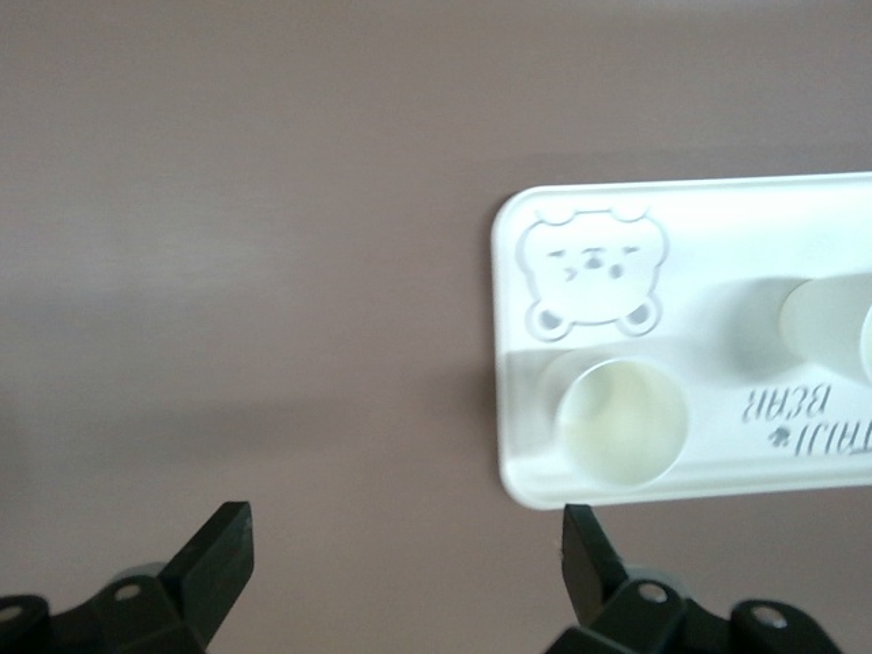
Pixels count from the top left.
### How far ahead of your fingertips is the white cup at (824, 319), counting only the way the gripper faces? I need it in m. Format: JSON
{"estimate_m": 0.166}

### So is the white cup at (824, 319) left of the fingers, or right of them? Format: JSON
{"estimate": "right"}

